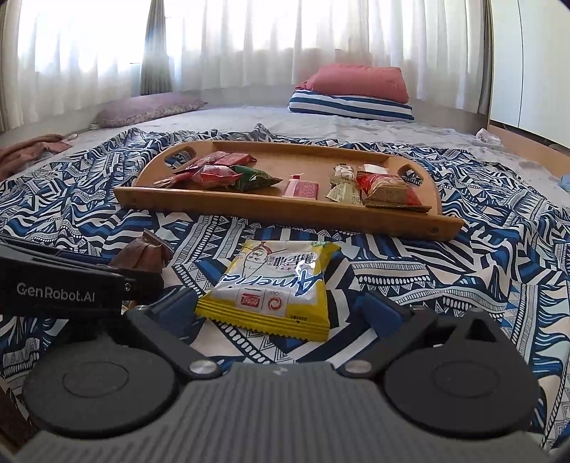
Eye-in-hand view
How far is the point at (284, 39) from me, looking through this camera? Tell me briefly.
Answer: The point at (284, 39) lies at roughly 138.9 centimeters from the camera.
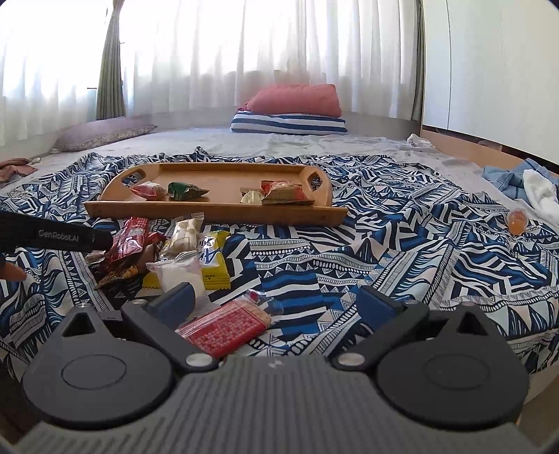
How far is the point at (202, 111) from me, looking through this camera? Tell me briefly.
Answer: The point at (202, 111) lies at roughly 168.3 centimeters from the camera.
